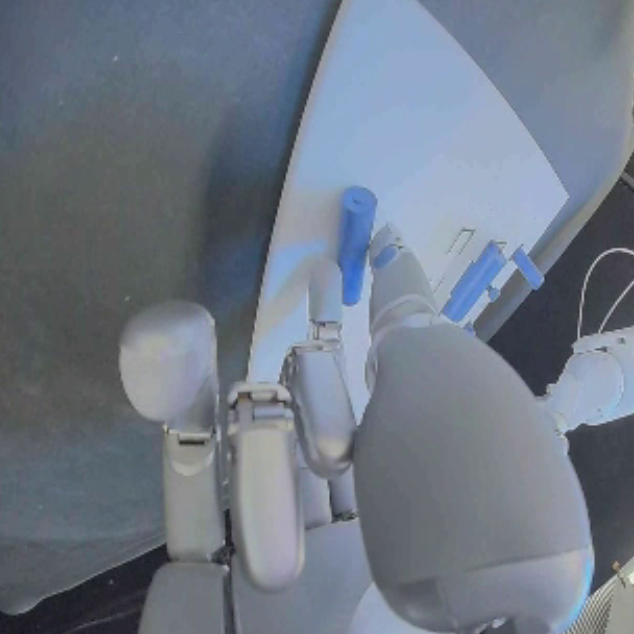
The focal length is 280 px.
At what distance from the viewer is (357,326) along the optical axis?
7.68 inches

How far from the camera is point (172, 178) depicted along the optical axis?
3.06 inches

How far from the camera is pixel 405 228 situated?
5.81 inches

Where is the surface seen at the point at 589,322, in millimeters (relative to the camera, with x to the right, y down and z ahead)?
(726, -8, 532)

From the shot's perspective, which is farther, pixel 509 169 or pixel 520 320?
pixel 520 320

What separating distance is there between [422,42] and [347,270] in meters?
0.08

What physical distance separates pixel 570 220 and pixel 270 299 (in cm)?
54.3

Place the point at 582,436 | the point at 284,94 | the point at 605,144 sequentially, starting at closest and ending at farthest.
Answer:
1. the point at 284,94
2. the point at 605,144
3. the point at 582,436

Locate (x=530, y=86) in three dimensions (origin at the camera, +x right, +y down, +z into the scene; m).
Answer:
(0.112, -0.110, 0.111)

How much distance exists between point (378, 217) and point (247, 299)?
0.225 ft

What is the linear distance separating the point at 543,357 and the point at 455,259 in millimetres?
764

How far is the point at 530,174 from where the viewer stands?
17.4 centimetres

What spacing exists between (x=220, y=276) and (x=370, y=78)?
0.266 ft

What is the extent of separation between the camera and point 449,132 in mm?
113

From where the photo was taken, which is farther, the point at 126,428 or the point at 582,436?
the point at 582,436

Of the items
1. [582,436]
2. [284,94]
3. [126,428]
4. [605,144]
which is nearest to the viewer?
[284,94]

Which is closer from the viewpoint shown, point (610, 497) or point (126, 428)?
point (126, 428)

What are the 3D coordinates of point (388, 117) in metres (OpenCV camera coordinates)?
(0.024, -0.061, 0.096)

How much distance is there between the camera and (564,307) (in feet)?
1.92

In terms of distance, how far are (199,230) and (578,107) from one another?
0.902ft

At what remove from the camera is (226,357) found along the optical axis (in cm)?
15.0

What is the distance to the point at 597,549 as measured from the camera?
1.825ft

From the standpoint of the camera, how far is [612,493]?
1.855 feet
